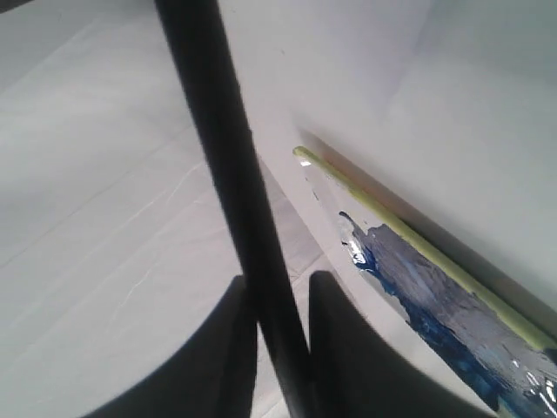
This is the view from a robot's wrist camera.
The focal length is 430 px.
**Report the depth value at point (81, 144). No need to be exact.**
Roughly 0.53 m

**At what distance from the camera does point (18, 322) appear? No need to be exact.**
Roughly 0.61 m

**How far away does point (348, 19) sit from the point where this was shot? No need to be exact.**
Roughly 0.14 m

